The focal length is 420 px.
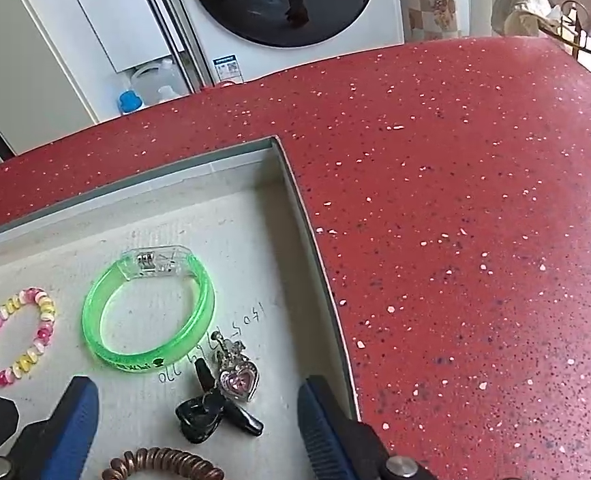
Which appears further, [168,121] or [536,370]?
[168,121]

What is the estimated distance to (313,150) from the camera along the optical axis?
0.960ft

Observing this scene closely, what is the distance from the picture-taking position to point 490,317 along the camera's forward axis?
193mm

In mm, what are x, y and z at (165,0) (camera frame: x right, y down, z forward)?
(-256, -547, 799)

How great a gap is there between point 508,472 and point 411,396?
0.196 feet

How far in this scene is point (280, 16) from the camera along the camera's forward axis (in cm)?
105.3

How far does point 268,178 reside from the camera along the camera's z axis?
0.268m

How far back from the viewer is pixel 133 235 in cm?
26.3

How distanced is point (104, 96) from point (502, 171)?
103.9 centimetres

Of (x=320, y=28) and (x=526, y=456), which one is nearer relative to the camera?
(x=526, y=456)

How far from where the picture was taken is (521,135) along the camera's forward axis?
10.79 inches

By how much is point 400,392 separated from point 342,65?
0.977ft

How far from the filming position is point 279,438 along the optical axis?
16.8 centimetres

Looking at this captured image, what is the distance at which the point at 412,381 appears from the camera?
0.180 meters

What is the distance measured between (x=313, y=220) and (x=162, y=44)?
3.536ft

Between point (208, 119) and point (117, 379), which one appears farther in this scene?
point (208, 119)

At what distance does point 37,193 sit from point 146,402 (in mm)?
254

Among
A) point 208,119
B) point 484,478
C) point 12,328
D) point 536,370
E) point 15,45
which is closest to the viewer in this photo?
point 484,478

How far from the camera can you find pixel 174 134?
34.2cm

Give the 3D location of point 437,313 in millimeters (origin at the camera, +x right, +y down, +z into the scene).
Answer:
(73, 35, 200)

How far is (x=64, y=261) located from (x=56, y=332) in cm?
6.0

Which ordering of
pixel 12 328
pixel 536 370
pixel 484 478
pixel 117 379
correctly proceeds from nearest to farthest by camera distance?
pixel 484 478, pixel 536 370, pixel 117 379, pixel 12 328

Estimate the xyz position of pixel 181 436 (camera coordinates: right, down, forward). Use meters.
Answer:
(-0.049, 0.090, 0.172)
